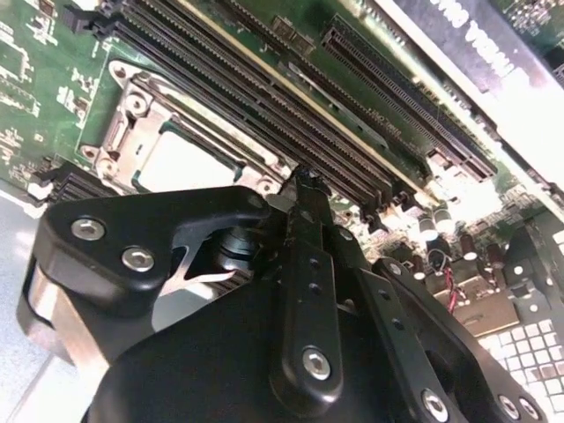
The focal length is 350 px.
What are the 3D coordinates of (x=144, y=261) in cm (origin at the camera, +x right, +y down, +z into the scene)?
(-2.8, 1.0, 7.1)

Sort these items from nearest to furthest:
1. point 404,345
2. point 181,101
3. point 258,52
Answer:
point 404,345
point 258,52
point 181,101

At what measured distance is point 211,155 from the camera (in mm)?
163

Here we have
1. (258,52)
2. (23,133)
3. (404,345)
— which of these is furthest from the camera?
(23,133)

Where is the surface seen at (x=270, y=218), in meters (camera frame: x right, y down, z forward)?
(-0.003, 0.003, 0.117)

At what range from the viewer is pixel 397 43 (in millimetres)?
60

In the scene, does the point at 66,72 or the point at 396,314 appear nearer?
the point at 396,314

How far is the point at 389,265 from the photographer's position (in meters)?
0.115

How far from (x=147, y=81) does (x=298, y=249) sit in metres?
0.103

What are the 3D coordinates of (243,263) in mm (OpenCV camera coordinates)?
(-11, 17, 110)

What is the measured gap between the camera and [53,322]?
0.073 metres

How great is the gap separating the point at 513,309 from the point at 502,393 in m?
0.111

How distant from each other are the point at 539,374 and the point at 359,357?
128 mm

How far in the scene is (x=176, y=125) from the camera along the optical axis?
158 mm

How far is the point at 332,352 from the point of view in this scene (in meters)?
0.066

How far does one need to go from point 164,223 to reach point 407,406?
0.207 ft

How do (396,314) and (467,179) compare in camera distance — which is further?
(467,179)

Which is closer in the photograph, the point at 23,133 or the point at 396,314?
the point at 396,314

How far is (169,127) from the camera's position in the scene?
6.19 inches

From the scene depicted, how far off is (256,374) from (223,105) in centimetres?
11.5

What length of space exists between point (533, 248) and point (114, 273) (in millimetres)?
184

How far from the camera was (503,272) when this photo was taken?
0.179 meters

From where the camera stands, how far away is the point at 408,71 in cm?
12.8
